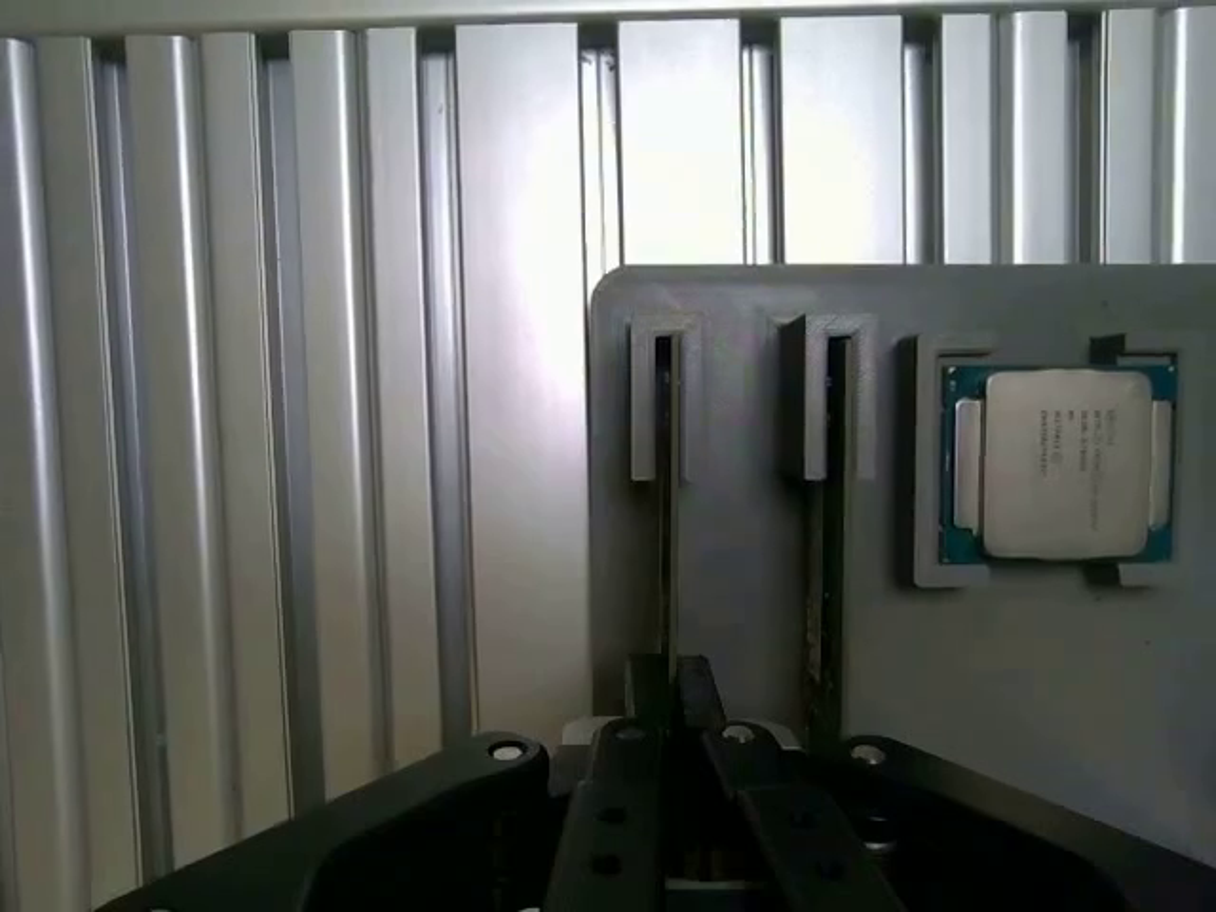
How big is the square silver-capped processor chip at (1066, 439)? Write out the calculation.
Real span: about 4.2 cm
Endpoints: (1066, 369), (1066, 559)
Span in the image = 559 - 369 = 190 px
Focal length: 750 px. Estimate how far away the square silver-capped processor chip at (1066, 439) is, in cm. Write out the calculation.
Distance from the camera = focal length * real span / span in the image = 750 * 4.2 / 190 = 16.6 cm
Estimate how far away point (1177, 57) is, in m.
0.183
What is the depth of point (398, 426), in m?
0.185
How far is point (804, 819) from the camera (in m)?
0.084
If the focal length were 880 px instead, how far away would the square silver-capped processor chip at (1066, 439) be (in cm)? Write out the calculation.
Distance from the camera = focal length * real span / span in the image = 880 * 4.2 / 190 = 19.5 cm
